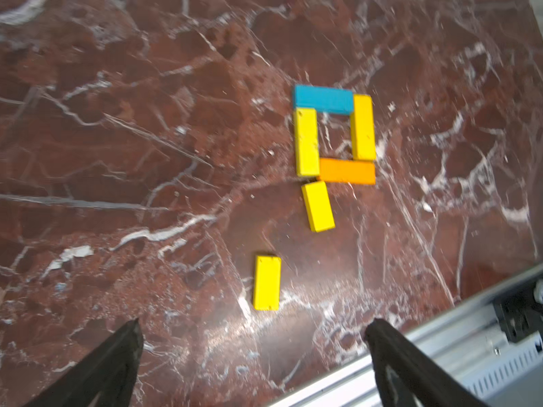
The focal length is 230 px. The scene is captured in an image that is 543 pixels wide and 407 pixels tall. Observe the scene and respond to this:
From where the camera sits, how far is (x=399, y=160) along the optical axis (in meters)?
0.379

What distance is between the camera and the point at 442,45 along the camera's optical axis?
1.408 feet

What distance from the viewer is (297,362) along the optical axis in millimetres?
303

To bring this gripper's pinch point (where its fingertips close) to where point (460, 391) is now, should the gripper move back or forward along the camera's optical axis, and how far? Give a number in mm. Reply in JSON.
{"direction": "back", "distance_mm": 33}

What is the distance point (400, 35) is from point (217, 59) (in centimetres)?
32.0

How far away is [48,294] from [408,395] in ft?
1.089

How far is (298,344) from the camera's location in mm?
305

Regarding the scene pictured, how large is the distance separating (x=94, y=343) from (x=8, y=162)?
214 millimetres

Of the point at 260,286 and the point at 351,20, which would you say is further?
the point at 351,20

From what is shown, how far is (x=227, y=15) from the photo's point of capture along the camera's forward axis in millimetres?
323

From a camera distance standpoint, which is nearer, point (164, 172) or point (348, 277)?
point (164, 172)

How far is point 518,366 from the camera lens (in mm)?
394

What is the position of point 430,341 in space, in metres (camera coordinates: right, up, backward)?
(0.234, -0.192, -0.359)

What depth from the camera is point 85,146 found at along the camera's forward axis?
25.7 centimetres

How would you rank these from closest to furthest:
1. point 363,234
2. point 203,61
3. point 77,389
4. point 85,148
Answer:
point 77,389
point 85,148
point 203,61
point 363,234

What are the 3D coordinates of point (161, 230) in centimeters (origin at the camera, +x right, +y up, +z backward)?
(-13.6, -3.2, -27.2)

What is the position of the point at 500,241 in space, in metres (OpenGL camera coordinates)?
(0.388, -0.060, -0.418)

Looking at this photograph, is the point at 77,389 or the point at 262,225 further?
the point at 262,225

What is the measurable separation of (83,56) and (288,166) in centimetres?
29.1

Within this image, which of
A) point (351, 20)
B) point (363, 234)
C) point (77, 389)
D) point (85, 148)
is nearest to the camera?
point (77, 389)

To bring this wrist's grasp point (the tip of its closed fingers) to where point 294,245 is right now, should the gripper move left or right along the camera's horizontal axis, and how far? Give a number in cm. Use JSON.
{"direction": "right", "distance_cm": 3.7}

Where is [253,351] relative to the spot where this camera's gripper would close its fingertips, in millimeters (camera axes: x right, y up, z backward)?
(-17, -125, -194)

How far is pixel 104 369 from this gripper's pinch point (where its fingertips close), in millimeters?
53

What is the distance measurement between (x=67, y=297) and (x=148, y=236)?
104 millimetres

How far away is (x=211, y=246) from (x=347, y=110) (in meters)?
0.268

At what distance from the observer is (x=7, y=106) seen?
23.9cm

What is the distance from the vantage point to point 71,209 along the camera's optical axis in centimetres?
24.8
